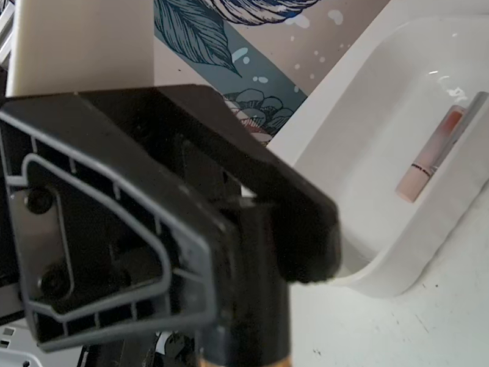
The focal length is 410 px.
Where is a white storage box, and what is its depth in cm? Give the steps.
Position in the image: (447, 58)
Edges: (341, 95), (478, 192)
Size in pixels = √((478 - 341)² + (192 - 95)²) = 168 px
Physical size ≈ 16.1 cm
Distance from the camera = focal length · physical size / size in pixels = 410 · 16.1 / 168 = 39.3 cm
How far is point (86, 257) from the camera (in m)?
0.110
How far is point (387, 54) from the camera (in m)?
0.427
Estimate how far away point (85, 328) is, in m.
0.105
